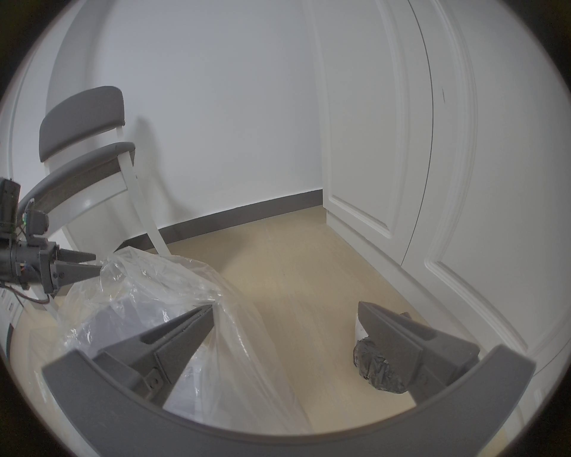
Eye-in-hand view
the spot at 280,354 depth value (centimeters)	26.5
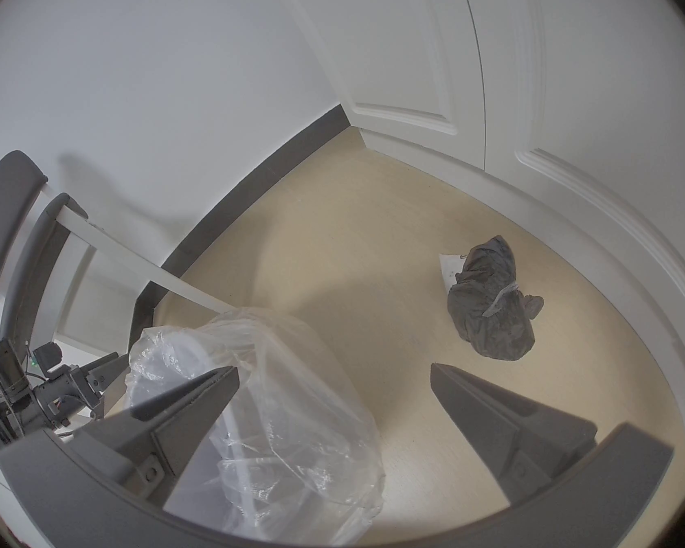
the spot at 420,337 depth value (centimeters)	30.1
